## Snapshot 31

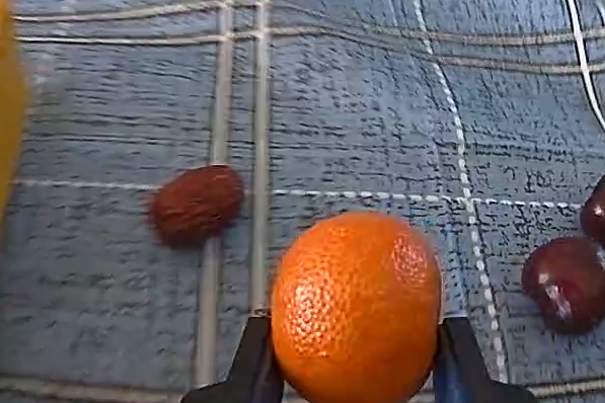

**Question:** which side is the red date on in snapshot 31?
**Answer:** Left

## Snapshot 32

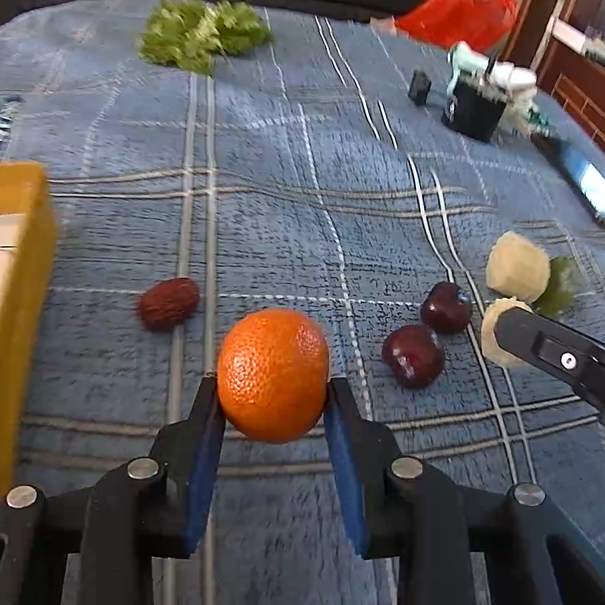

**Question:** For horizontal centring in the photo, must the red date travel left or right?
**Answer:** Right

